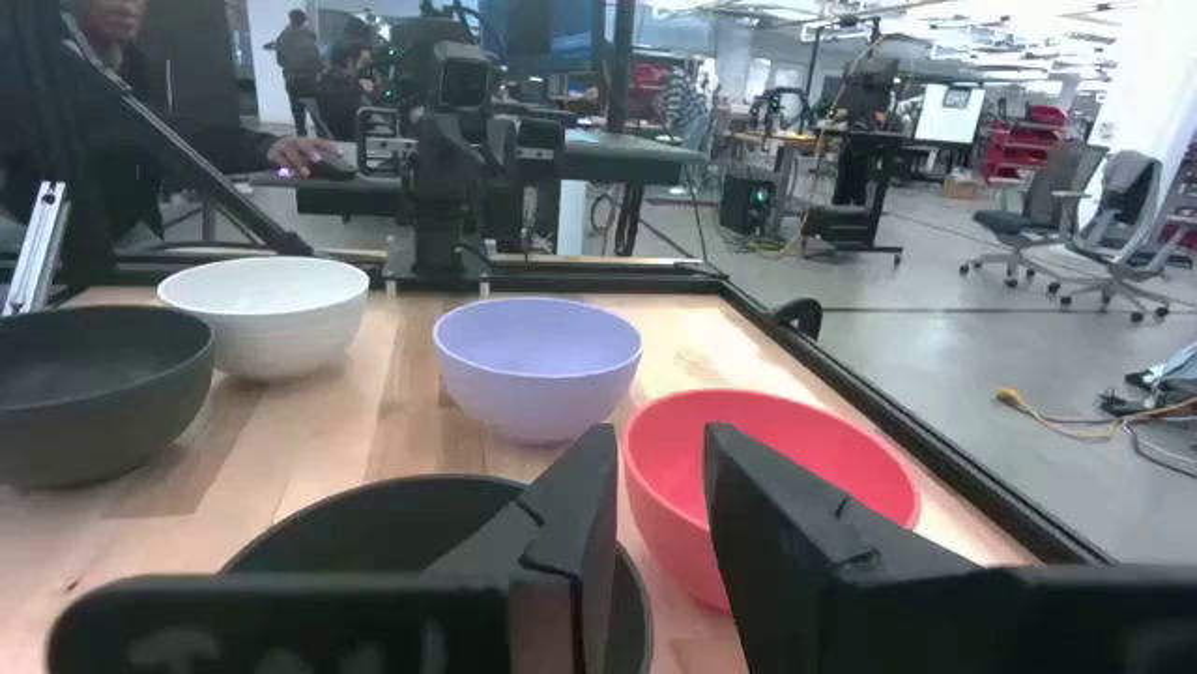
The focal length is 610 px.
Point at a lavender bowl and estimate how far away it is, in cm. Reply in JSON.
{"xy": [537, 356], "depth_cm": 50.0}
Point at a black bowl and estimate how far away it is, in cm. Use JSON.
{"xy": [105, 366], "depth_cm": 40.9}
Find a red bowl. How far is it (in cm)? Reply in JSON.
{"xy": [825, 442], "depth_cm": 36.0}
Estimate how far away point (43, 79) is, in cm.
55.8
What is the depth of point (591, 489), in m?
0.078
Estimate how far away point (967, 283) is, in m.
4.309
